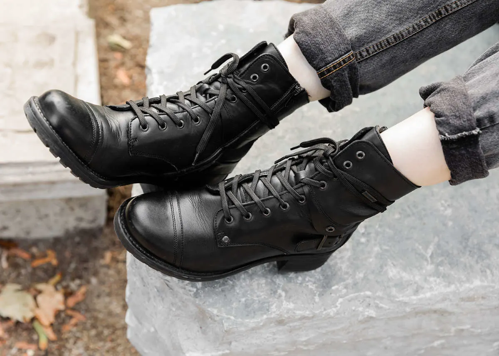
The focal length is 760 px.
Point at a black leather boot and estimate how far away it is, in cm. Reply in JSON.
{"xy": [266, 212], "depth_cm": 90.0}
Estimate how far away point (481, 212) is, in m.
1.08
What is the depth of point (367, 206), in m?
0.87
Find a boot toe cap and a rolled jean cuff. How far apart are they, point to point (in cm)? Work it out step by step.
Boot toe cap: pixel (153, 226), depth: about 88.4 cm
Rolled jean cuff: pixel (456, 129), depth: about 79.4 cm
Offset across the image: about 34.4 cm
Depth offset = 88.4 - 79.4 = 9.0 cm
Total distance = sqrt(offset across the image^2 + depth offset^2) = sqrt(34.4^2 + 9.0^2) = 35.6 cm
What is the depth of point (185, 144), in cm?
92.0
